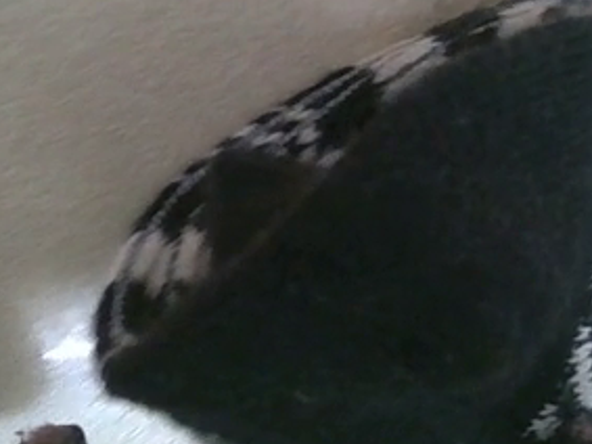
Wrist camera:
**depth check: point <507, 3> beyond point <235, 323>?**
yes

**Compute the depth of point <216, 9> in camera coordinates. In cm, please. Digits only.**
10.3

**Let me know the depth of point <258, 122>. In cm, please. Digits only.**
10.7

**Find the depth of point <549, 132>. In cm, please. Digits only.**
9.6

